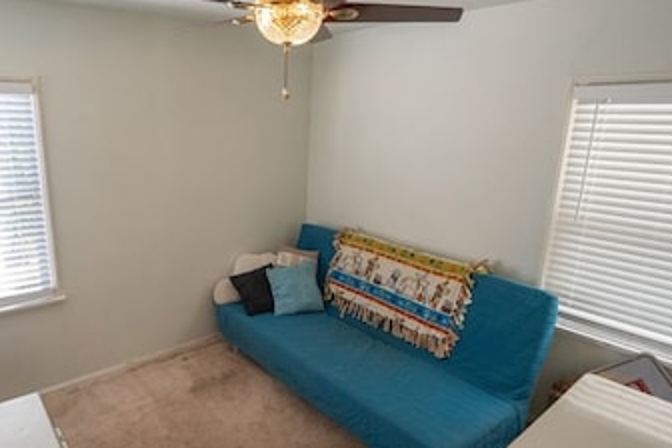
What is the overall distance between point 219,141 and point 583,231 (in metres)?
2.23

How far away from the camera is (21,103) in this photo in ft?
6.97

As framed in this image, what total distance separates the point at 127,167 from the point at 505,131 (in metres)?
2.24

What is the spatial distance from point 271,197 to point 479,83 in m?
1.63

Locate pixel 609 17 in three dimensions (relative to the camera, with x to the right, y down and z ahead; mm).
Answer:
(1192, -947, 2342)

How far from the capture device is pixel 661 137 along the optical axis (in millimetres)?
2301

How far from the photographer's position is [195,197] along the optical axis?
300 cm

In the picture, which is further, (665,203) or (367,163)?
(367,163)

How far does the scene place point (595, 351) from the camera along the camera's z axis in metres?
2.56

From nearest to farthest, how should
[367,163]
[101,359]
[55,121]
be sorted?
1. [55,121]
2. [101,359]
3. [367,163]

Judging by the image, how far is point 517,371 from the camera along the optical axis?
2.43 meters

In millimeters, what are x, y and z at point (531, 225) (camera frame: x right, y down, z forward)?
(995, 13, 2665)

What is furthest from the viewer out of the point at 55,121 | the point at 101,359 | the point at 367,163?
the point at 367,163

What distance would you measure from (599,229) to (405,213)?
1.07 metres

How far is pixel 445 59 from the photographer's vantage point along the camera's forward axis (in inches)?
112

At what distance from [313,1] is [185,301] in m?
2.38

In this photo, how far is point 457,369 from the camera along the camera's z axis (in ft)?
8.45

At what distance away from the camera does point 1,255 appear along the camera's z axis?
7.17ft

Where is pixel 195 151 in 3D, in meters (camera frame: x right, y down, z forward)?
(-1.02, -0.50, 2.93)

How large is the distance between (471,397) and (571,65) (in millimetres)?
1726

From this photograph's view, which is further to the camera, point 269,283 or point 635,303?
point 269,283

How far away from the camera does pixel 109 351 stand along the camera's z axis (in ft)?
8.98

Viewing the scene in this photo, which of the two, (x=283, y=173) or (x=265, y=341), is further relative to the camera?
(x=283, y=173)
